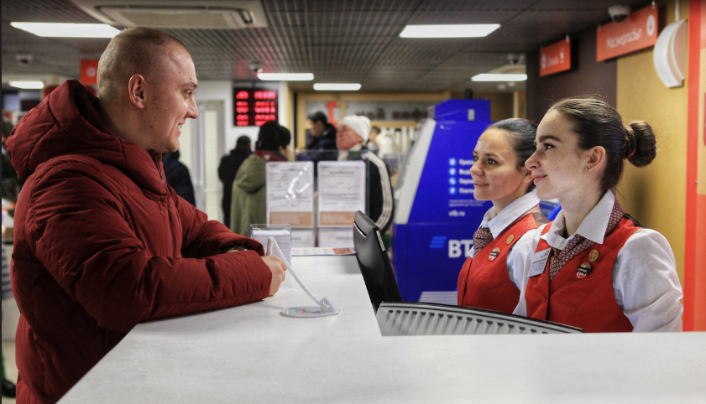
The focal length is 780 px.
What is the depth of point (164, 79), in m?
2.17
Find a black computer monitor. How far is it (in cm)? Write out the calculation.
Position in the image: (374, 261)
Opposite edges: (358, 210), (386, 301)
Size in pixels = sqrt((386 - 358)**2 + (301 - 210)**2) = 95 px
True size ~ 27.7 cm
Depth = focal length * true size / size in pixels = 780 * 27.7 / 95 = 227.4 cm
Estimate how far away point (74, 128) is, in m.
2.02
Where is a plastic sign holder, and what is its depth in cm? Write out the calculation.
Position in the image: (303, 311)
Opposite edges: (267, 240), (319, 316)
Size in pixels = sqrt((319 - 267)**2 + (316 - 240)**2) = 92 px
True size ~ 24.1 cm
Depth = focal length * true size / size in pixels = 780 * 24.1 / 92 = 204.3 cm
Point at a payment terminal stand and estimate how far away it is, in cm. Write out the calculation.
Position in the image: (438, 200)
Opposite edges: (416, 301), (457, 100)
Size in pixels = sqrt((457 - 416)**2 + (301 - 100)**2) = 205 px
True size ~ 114.9 cm
Depth = focal length * true size / size in pixels = 780 * 114.9 / 205 = 437.2 cm
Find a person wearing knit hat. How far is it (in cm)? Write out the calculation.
Position in the image: (373, 166)
Opposite edges: (347, 116), (389, 225)
Size in pixels = sqrt((389 - 347)**2 + (225 - 116)**2) = 117 px
True size ~ 66.0 cm
Depth = focal length * true size / size in pixels = 780 * 66.0 / 117 = 440.0 cm
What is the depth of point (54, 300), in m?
2.00
